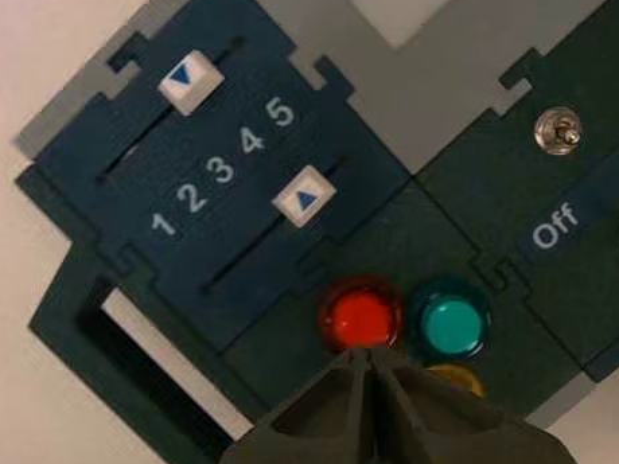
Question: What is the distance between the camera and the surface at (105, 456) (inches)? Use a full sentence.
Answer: The distance from the camera to the surface at (105, 456) is 12.5 inches.

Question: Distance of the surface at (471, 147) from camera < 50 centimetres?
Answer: yes

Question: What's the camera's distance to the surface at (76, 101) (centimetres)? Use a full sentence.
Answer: The surface at (76, 101) has a depth from the camera of 21.3 centimetres.

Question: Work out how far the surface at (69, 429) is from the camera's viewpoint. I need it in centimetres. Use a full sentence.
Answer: Relative to the camera, the surface at (69, 429) sits at a depth of 31.7 centimetres.

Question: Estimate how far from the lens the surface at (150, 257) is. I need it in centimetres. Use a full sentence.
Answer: From the viewpoint of this photo, the surface at (150, 257) is 21.8 centimetres away.

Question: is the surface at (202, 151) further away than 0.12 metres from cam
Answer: yes

